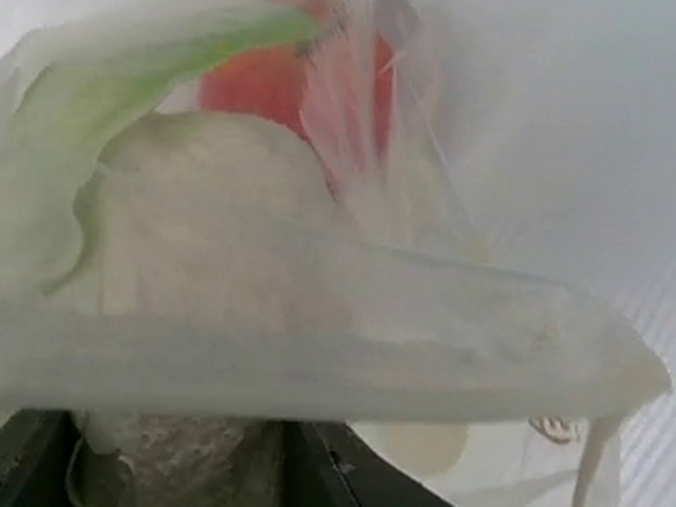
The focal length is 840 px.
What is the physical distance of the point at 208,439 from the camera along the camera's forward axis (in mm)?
131

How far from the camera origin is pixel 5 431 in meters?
0.109

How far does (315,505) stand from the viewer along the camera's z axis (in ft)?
0.335

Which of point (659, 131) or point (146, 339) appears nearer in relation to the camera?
point (146, 339)

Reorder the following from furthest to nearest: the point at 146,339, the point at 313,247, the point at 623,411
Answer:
the point at 623,411 > the point at 313,247 > the point at 146,339

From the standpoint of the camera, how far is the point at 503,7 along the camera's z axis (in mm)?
319

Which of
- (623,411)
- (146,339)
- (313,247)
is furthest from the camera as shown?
(623,411)

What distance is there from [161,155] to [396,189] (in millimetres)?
186

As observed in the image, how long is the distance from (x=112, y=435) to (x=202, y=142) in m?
0.054

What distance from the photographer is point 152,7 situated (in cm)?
33.1

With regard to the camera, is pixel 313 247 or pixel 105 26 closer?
pixel 313 247

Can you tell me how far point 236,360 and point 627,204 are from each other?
0.219 meters

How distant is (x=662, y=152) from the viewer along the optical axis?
1.032 ft

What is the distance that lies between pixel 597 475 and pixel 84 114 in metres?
0.247

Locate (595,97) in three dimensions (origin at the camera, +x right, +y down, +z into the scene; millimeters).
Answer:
(89, -55, 316)

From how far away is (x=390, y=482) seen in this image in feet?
0.330

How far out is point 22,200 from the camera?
0.439ft

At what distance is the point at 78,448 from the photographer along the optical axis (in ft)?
0.409

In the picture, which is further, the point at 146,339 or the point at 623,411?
the point at 623,411

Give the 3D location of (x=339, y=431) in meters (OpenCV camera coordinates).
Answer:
(0.000, 0.025, 0.119)

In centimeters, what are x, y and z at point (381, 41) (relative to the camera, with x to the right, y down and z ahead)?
(1.5, -7.9, 32.2)

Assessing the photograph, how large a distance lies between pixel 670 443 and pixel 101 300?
24.9 cm
